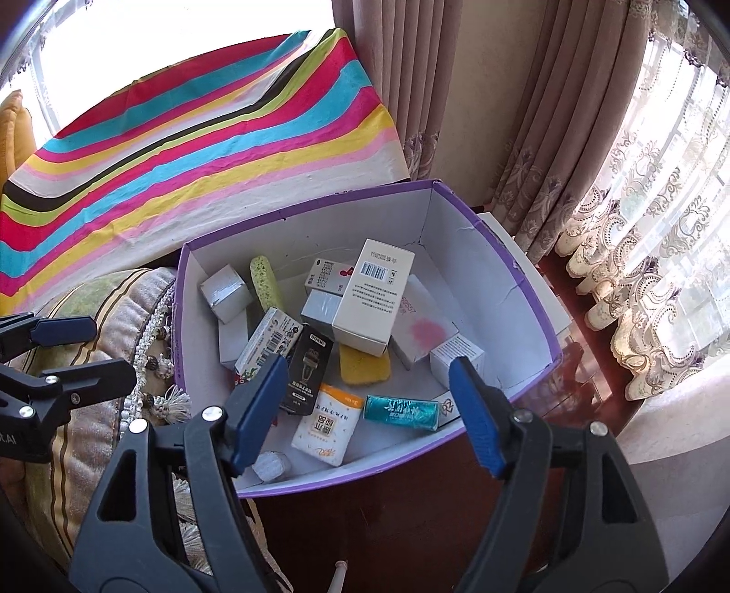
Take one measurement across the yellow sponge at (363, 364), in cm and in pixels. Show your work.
Actual size ≈ 5.0 cm
Endpoints: (339, 364), (390, 364)
Apparent size = 390 - 339 = 51 px
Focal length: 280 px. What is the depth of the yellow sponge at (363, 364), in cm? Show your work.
Depth = focal length × actual size / apparent size = 280 × 5.0 / 51 = 27.5 cm
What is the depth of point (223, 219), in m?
0.269
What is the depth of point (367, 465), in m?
0.182
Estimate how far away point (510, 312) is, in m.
0.259
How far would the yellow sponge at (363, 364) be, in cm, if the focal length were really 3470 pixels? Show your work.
Depth = focal length × actual size / apparent size = 3470 × 5.0 / 51 = 340.2 cm
